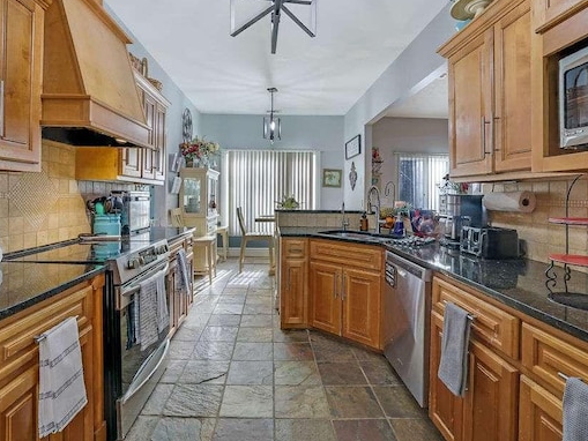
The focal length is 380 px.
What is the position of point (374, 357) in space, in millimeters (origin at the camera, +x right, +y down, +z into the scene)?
(603, 1030, 2890)

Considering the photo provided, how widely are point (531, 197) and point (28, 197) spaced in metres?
2.92

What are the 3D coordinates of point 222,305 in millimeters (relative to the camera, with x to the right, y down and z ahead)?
(-794, 931, 4112)

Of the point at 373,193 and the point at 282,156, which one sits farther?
the point at 282,156

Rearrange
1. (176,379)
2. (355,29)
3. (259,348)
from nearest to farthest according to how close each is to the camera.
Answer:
1. (176,379)
2. (259,348)
3. (355,29)

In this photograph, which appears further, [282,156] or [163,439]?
[282,156]

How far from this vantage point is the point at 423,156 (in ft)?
22.7

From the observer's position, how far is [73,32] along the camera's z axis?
1.83 m

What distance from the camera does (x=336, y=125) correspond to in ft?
24.0

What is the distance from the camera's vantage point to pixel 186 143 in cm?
561

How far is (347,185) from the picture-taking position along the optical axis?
6.89m

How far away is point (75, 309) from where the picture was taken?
1.51m

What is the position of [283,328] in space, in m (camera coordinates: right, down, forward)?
(-0.10, 0.97, 3.39)

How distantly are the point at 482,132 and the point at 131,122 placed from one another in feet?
6.82

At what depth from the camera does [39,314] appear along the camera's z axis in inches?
49.3

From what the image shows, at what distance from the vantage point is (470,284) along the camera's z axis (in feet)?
5.29

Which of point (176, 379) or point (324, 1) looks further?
point (324, 1)

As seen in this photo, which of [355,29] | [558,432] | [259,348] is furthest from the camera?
[355,29]

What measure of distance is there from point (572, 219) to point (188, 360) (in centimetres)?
247

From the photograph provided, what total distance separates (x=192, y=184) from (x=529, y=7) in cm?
459

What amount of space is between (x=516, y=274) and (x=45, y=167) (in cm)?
275

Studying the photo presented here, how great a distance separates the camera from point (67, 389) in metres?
1.35

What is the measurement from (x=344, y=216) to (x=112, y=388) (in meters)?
2.70
